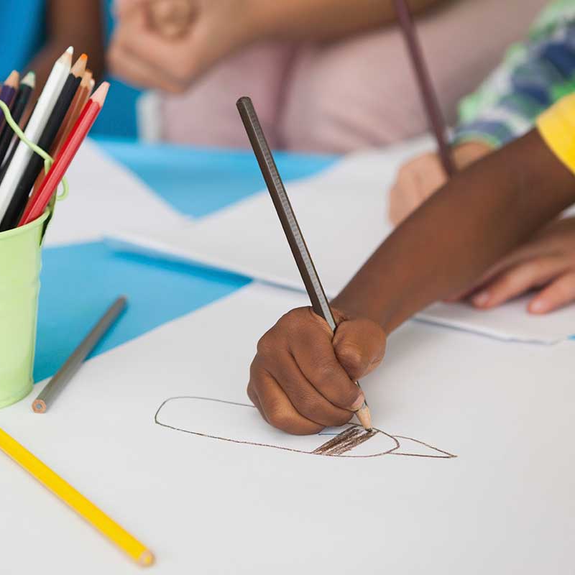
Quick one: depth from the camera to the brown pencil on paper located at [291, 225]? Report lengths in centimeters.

It's 61.2 cm away.

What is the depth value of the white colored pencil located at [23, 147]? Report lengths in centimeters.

I'd estimate 62.6 cm.

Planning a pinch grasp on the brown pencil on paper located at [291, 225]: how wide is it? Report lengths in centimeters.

Around 0.7 cm across.

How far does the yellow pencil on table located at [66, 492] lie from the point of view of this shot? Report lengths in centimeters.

Around 57.7 cm.

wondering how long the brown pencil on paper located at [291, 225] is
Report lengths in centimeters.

Best guess, 16.9 cm.

